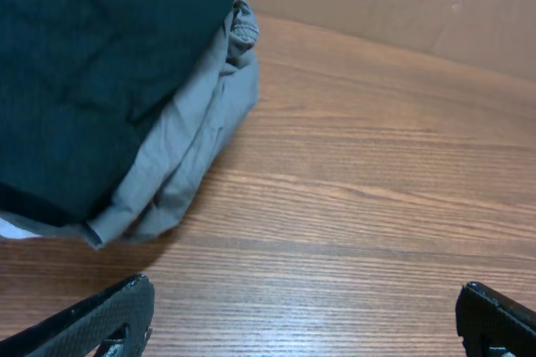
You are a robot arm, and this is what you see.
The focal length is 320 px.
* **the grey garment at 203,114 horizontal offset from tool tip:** left 6.3 cm
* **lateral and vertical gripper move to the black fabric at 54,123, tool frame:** left 10.3 cm / up 3.5 cm
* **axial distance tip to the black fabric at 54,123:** 5.7 cm
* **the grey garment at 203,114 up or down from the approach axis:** up
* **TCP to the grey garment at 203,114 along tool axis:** 12.5 cm
